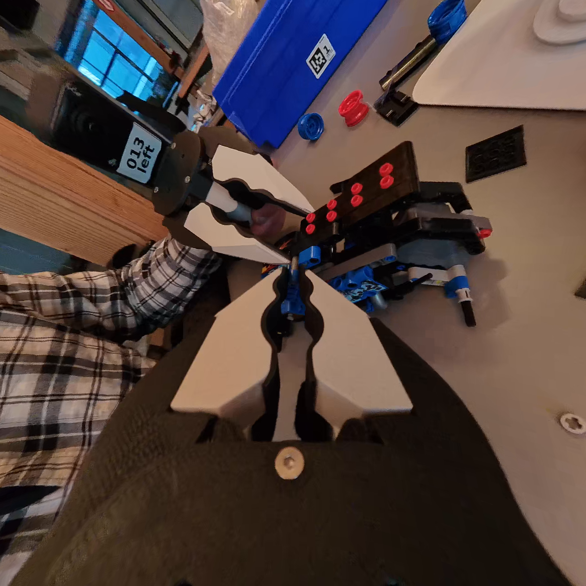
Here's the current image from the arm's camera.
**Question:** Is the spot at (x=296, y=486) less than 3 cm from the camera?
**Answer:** No

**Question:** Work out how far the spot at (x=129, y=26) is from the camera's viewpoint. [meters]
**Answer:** Roughly 3.279 m from the viewpoint.

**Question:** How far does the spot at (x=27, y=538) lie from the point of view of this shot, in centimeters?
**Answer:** The spot at (x=27, y=538) sits about 18.9 cm away.

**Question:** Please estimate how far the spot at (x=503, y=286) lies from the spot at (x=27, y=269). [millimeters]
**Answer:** Around 3914 mm, point to point.

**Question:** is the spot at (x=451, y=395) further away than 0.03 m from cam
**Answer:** Yes

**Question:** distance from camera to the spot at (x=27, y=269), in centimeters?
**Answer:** Looks like 265.5 cm.

